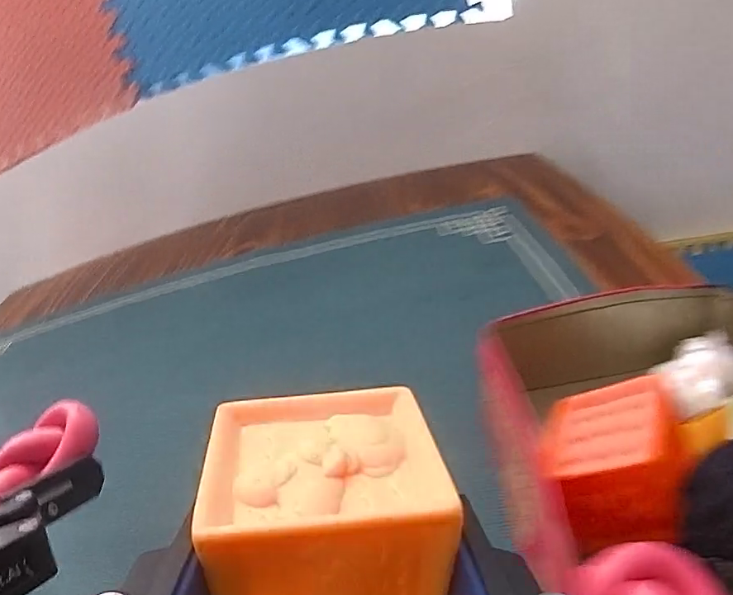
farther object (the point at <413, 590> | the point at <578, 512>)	The point at <578, 512>
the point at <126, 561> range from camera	9.4 inches
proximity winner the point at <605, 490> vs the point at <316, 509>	The point at <316, 509>
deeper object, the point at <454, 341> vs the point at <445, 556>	The point at <454, 341>
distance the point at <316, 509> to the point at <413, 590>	1.1 inches
